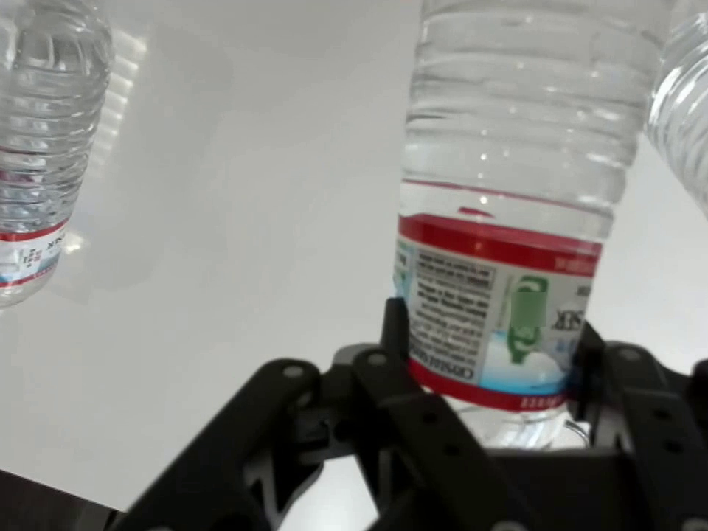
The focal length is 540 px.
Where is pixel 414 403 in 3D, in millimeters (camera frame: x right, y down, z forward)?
(11, 26, 100)

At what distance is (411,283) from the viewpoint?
0.444ft

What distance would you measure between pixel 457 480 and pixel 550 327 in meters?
0.06

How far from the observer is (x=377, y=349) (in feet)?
0.42

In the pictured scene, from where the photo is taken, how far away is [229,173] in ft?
0.98

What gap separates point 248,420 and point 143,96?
0.22m

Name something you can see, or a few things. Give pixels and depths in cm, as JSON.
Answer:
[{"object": "held bottle", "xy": [521, 133], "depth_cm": 11.8}]

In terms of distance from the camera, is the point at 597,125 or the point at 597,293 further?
the point at 597,293

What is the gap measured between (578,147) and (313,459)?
0.296ft

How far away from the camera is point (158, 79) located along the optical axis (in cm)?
26.7

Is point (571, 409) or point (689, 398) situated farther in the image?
point (571, 409)

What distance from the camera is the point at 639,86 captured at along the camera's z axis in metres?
0.12

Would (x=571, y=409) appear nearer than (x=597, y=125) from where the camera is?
No

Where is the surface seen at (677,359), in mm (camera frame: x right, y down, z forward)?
(237, 69, 385)

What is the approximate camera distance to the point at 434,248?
0.420 ft

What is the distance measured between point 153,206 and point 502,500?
286 millimetres

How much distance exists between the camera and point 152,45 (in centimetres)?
25.7

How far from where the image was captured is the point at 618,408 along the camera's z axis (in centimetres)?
10.5
